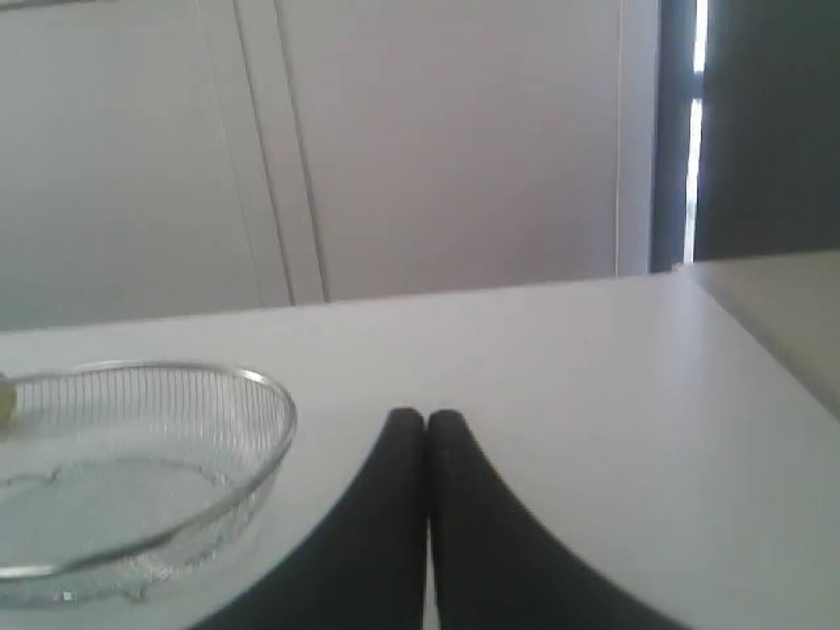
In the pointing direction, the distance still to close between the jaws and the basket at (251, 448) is 29 centimetres.
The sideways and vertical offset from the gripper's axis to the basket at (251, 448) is 12 centimetres to the left and 19 centimetres down.
